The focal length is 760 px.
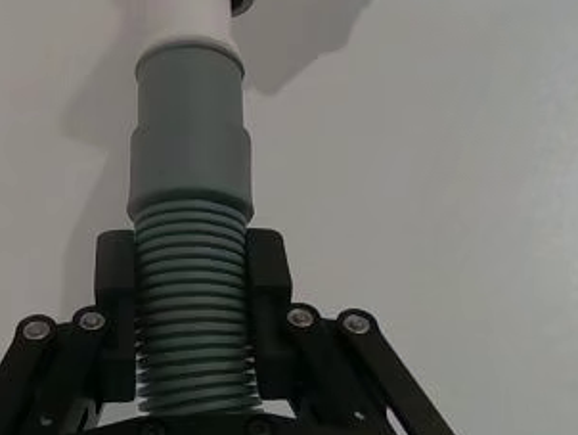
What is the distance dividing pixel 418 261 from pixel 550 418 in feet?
0.17

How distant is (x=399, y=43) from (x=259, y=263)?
0.442 ft

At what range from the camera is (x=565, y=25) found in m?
0.27

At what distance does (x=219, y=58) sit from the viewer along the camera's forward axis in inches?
6.55

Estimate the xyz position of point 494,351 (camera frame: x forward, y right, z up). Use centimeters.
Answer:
(21.5, 5.4, -3.5)

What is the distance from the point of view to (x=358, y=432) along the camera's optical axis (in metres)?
0.12

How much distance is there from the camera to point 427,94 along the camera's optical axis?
0.25 metres

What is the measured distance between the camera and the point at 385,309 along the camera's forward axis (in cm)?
21.8

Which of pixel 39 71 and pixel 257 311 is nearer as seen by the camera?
pixel 257 311

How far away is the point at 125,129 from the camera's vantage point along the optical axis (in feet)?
0.80

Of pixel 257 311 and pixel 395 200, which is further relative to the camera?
pixel 395 200

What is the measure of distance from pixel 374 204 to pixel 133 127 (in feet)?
0.27

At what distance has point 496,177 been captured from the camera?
9.47 inches

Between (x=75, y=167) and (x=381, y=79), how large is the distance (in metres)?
0.10

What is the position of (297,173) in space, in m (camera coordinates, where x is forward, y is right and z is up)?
(0.238, 0.002, 0.014)

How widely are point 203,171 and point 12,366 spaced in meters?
0.06

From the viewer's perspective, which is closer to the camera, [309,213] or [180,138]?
[180,138]

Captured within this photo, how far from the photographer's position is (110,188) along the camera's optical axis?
0.23 metres

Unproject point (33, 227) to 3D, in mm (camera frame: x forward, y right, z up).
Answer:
(224, -79, -3)

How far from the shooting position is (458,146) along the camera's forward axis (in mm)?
245

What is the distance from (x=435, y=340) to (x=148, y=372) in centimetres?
9.5
